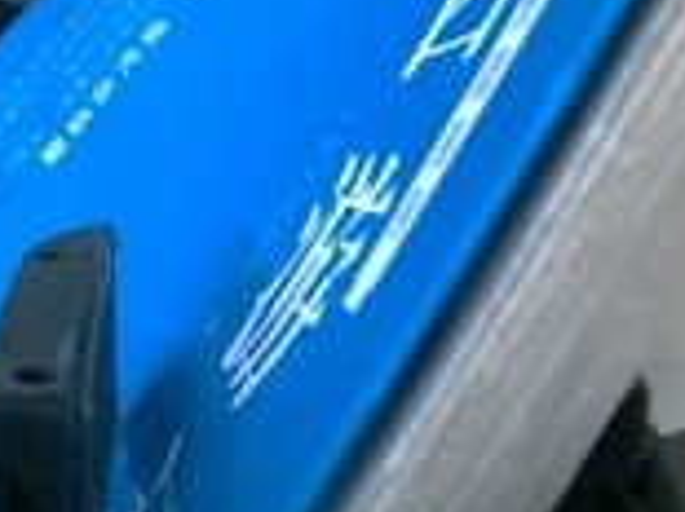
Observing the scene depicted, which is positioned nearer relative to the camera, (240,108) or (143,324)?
(143,324)

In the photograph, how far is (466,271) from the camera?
0.228ft

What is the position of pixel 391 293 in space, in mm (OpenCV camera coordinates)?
(3, 3, 74)

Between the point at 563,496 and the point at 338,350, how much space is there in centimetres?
2.1

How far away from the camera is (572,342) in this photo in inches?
2.80

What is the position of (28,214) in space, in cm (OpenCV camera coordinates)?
(-5.2, -0.7, 15.4)

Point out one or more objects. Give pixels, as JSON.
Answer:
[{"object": "blue book", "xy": [307, 116]}]

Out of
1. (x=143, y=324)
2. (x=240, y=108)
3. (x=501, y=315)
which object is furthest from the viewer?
(x=240, y=108)

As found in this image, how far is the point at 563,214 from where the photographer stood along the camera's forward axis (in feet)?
0.226

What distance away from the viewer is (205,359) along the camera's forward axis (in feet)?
0.309

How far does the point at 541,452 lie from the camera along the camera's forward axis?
2.85 inches

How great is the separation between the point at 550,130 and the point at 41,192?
106mm

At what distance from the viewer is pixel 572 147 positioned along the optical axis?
6.9 centimetres

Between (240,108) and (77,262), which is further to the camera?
(240,108)

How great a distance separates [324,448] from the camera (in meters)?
0.069

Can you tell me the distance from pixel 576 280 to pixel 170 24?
10.9 centimetres

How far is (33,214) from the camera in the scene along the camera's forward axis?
0.502ft
